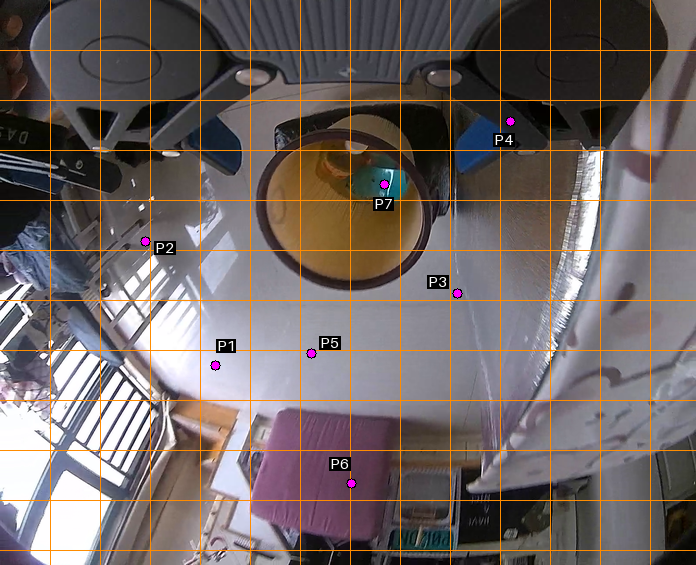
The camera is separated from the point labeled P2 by 1.3 m.
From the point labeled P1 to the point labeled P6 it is 1.1 m.
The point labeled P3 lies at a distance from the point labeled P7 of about 0.8 m.
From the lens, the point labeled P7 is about 0.5 m away.
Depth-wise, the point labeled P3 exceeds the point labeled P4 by 1.0 m.
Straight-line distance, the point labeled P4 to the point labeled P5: 1.5 m.
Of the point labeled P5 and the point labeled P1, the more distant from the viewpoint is the point labeled P1.
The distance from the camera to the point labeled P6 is 1.4 m.
